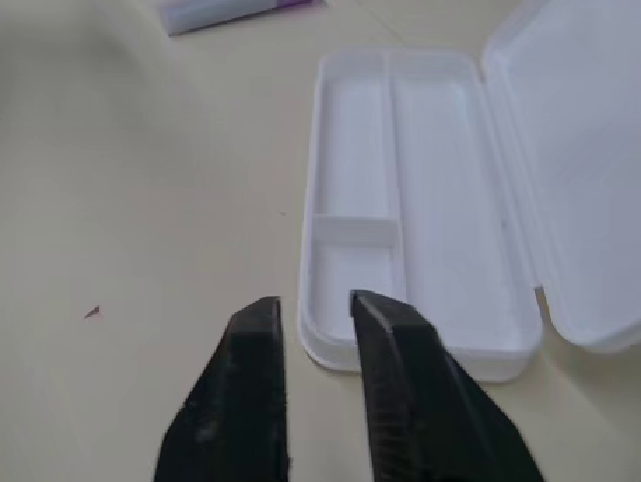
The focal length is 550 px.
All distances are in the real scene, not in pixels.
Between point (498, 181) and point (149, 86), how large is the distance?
0.20m

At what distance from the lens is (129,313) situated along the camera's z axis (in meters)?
0.20

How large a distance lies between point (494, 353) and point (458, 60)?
7.87 inches

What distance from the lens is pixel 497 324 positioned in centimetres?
21.5

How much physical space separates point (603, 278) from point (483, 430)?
15.4cm

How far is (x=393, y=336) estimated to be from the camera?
78mm

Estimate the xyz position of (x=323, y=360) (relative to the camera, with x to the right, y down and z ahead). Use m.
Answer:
(0.001, 0.042, 0.194)

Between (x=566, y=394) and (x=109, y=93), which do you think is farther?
(x=109, y=93)

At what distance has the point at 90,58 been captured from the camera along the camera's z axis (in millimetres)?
327

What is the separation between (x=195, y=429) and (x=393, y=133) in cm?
24.2

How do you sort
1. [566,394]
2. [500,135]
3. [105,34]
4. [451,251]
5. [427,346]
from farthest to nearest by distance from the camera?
[105,34]
[500,135]
[451,251]
[566,394]
[427,346]

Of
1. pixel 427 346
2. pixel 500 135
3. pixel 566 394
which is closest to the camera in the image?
pixel 427 346

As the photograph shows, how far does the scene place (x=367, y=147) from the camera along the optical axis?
0.28 meters

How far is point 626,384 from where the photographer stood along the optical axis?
205 millimetres

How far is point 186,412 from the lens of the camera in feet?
0.23

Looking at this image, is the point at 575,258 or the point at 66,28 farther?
the point at 66,28

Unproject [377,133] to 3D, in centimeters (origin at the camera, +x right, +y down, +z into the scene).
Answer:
(2.8, -5.5, 28.8)

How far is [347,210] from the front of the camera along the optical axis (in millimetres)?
250

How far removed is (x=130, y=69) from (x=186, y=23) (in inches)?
2.22

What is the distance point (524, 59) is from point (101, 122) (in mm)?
221

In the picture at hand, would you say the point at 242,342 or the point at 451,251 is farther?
the point at 451,251

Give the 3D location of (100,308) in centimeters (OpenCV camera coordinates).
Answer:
(-8.4, 2.6, 20.2)

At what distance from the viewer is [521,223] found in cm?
25.0
